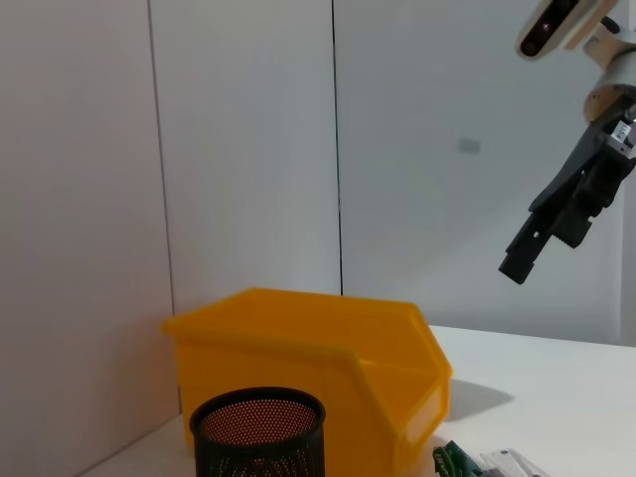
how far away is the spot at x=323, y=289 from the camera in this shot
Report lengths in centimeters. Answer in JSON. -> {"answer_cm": 90.7}
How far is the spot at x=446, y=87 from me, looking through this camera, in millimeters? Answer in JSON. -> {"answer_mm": 863}
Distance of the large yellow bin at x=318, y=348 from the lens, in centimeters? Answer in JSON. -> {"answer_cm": 44.8}
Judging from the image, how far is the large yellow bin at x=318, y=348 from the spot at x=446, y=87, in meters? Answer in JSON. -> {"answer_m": 0.544}
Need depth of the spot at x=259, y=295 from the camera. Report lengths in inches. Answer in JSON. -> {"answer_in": 24.4}
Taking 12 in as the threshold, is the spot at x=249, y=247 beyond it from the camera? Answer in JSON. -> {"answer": true}
